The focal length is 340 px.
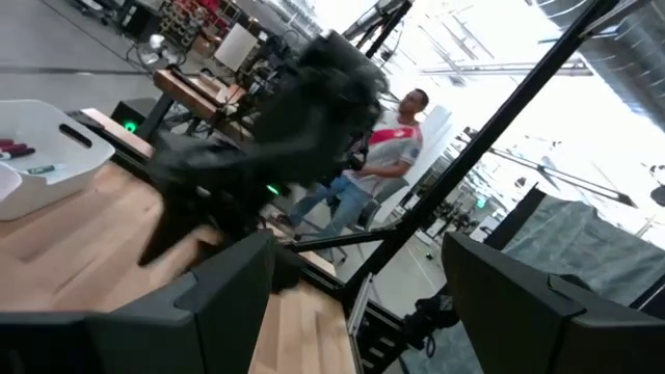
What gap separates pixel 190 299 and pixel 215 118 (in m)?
1.70

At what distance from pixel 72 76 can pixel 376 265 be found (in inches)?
123.41

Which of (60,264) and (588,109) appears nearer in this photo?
(60,264)

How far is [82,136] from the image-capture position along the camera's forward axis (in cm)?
56.3

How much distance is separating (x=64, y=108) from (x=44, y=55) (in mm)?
822

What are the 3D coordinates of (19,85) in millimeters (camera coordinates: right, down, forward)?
(-2029, -671, 2146)

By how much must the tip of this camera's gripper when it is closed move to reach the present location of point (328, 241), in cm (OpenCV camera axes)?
(-2.4, 10.3, 68.6)

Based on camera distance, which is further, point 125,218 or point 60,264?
point 125,218

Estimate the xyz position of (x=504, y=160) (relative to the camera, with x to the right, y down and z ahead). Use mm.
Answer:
(2192, -380, 4327)

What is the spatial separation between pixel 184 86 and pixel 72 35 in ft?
9.56

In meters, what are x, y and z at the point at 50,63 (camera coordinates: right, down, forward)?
(-2.246, -0.996, 2.632)

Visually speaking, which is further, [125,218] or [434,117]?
[434,117]

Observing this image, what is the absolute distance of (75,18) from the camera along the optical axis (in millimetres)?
3749

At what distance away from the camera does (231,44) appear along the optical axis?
6.474 feet

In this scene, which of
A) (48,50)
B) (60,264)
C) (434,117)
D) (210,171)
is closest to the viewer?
(210,171)

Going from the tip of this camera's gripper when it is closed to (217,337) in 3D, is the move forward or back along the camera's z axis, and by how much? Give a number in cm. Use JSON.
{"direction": "back", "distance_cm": 4.5}

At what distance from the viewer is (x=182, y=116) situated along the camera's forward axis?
216.5 cm

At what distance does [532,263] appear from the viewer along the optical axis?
87.60 inches

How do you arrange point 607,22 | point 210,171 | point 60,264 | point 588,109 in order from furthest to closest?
point 588,109, point 607,22, point 60,264, point 210,171

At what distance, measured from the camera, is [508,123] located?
0.72m

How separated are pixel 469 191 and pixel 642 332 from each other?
4.85 m

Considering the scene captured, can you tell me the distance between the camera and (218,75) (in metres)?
2.06

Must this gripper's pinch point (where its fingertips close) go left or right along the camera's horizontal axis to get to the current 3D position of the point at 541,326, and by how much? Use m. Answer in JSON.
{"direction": "right", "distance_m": 0.030}

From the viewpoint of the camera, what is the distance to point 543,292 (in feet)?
0.22

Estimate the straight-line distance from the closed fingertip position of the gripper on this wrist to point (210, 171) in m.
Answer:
0.17

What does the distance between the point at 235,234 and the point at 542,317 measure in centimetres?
25.2

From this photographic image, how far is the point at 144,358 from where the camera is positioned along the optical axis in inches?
1.70
